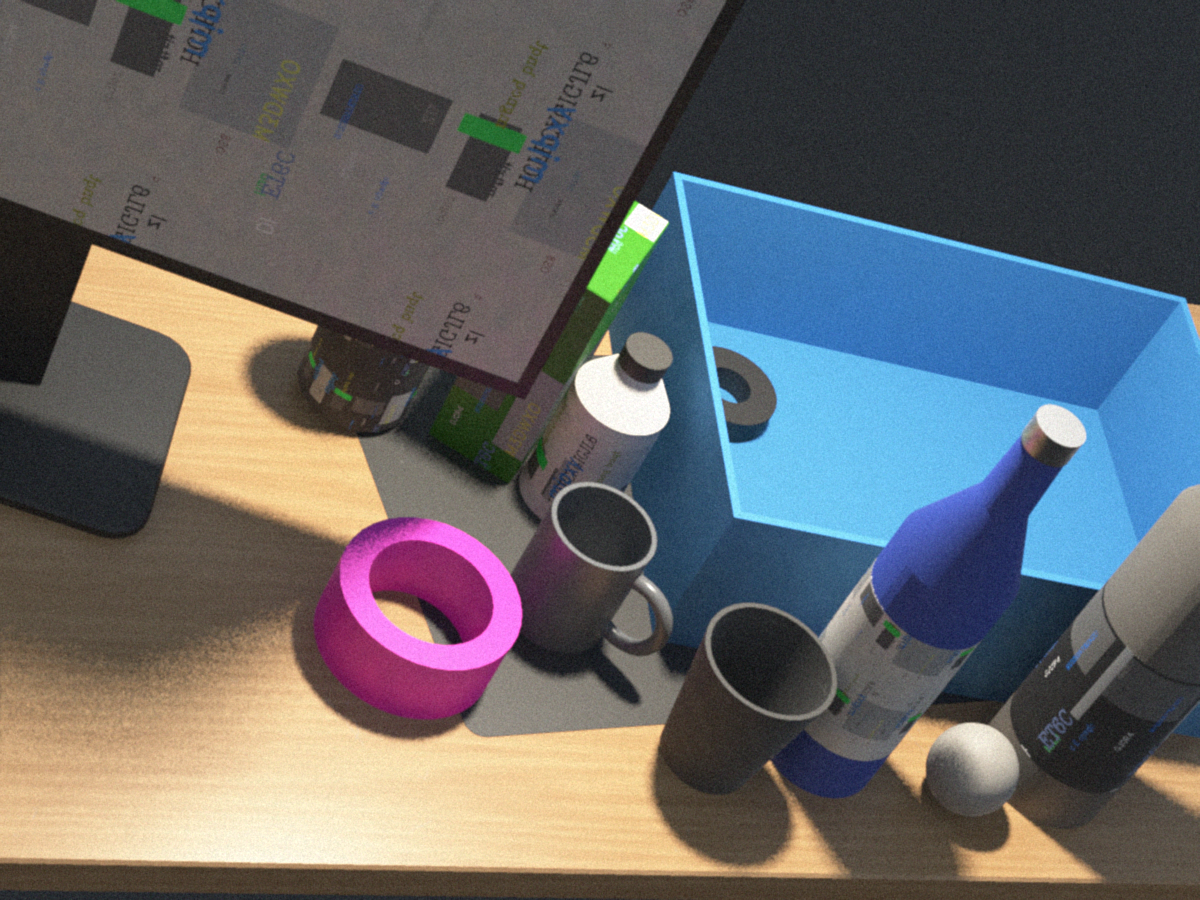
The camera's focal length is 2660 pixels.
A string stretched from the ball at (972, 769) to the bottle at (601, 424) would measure 1.0ft.
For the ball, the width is 0.2ft.
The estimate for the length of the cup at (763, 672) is 0.4ft.
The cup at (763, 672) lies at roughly 5.2ft from the camera.
